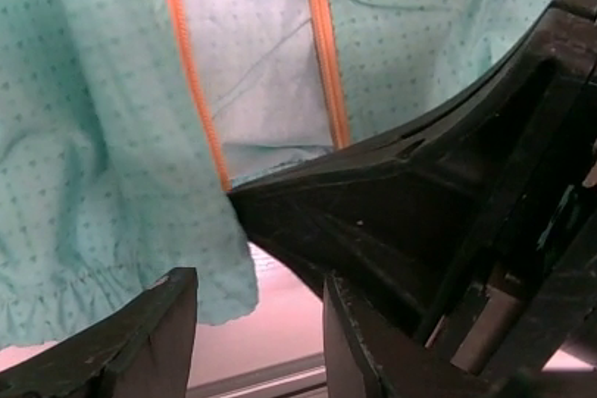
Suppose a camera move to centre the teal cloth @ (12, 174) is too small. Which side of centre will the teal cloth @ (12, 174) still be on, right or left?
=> left
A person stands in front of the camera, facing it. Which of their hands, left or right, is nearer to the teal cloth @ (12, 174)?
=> right
